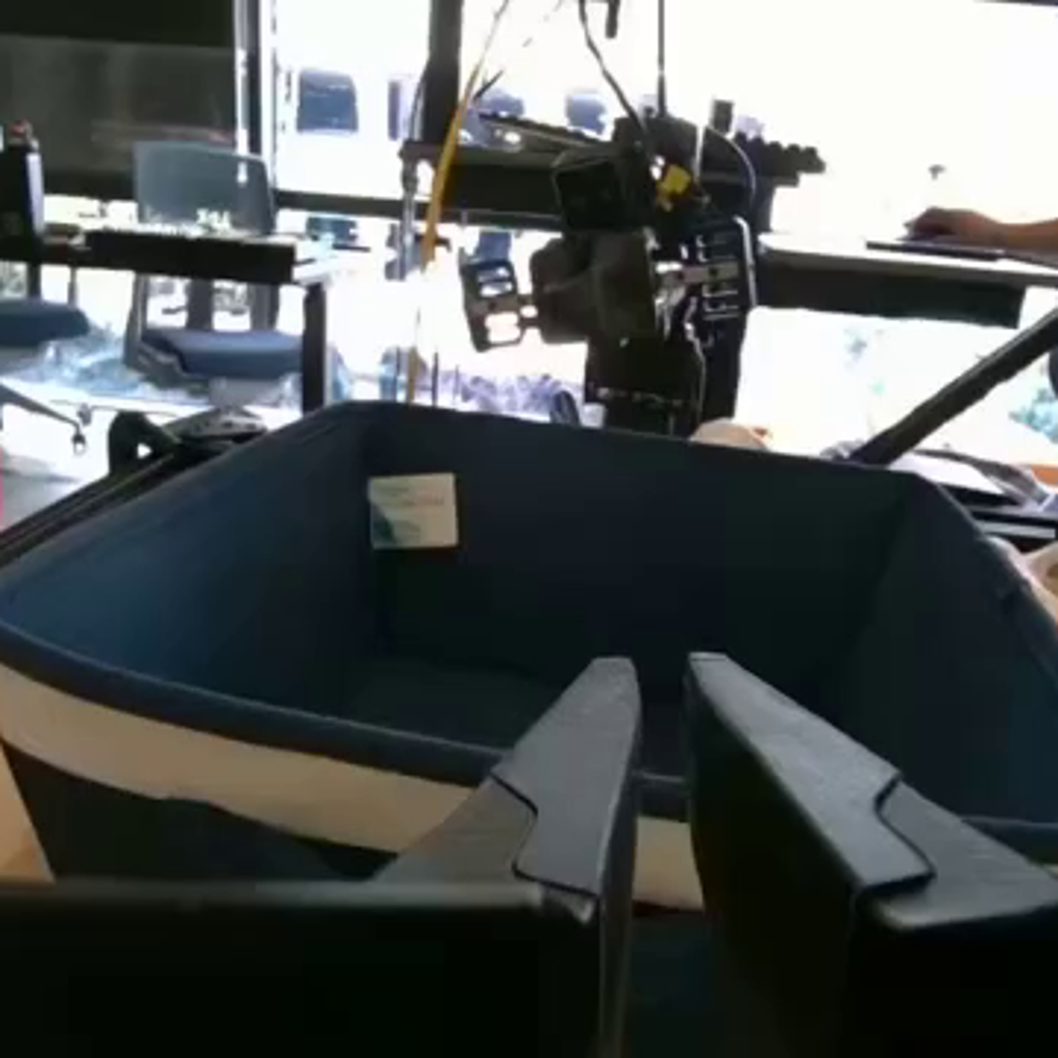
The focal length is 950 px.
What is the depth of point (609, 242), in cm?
56.5
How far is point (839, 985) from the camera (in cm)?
6.0
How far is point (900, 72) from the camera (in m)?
2.180
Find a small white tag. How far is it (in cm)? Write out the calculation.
Position in the image: (409, 501)
Edges: (371, 511), (454, 511)
Size in the image = 454 - 371 = 83 px
Physical size: about 4.2 cm
Distance from the camera = focal length * physical size / size in the image = 950 * 4.2 / 83 = 48.1 cm
